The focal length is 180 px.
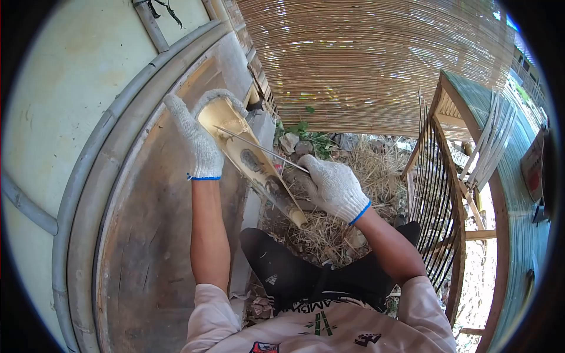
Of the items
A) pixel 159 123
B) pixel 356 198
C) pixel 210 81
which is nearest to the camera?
pixel 356 198

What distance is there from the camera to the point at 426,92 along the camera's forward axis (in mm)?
679

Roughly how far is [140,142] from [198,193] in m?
0.28

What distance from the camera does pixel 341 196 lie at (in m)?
0.29

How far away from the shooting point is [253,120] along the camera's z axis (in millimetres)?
1234

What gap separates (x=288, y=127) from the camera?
1.40 m

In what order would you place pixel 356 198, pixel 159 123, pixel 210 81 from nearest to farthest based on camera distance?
pixel 356 198, pixel 159 123, pixel 210 81

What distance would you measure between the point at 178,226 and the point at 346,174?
0.49 meters

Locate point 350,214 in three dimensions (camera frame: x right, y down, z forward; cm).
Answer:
(12.3, 7.1, 29.3)

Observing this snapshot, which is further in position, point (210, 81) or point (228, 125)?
point (210, 81)

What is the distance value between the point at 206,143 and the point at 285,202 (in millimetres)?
488

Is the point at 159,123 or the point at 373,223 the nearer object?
the point at 373,223

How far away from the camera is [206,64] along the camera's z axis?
61.0 cm

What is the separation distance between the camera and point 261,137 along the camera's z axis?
112.8 centimetres

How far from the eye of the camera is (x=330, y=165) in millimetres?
309

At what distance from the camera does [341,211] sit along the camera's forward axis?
296 millimetres

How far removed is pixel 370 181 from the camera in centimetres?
111.1

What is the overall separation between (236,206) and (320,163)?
0.63m

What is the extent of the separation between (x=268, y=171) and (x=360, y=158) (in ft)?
3.19

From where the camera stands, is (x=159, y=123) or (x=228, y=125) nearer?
(x=228, y=125)

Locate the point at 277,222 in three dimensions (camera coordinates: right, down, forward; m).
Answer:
(-0.015, 0.305, 1.107)

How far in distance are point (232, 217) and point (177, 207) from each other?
1.157ft

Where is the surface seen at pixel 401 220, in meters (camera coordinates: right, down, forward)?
(0.725, 0.281, 0.880)
